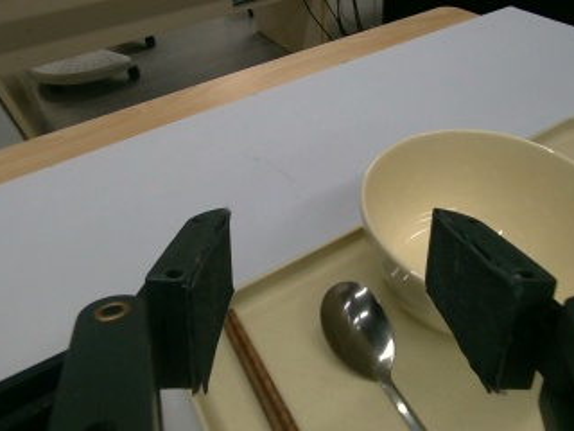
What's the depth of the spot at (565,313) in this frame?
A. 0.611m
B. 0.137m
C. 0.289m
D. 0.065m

D

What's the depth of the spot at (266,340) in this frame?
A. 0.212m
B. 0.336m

A

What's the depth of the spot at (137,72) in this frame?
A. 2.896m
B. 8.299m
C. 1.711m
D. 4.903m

C

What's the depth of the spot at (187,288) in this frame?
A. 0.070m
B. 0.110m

A

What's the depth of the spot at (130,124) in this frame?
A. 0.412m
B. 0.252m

A

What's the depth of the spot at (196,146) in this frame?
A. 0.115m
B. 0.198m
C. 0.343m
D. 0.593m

C

